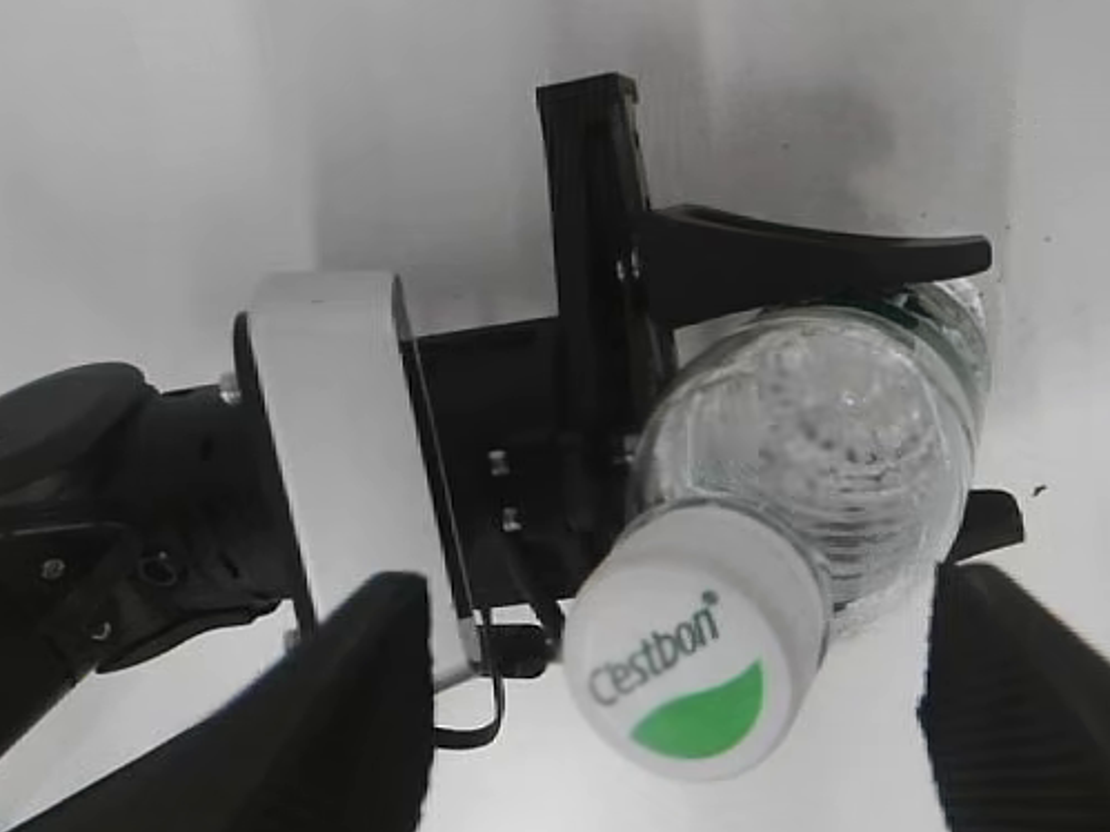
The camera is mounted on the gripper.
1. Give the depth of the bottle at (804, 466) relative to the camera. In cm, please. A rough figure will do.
18cm
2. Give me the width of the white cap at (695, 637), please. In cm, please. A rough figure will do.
3cm
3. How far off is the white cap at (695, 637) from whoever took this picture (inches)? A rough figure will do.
5in
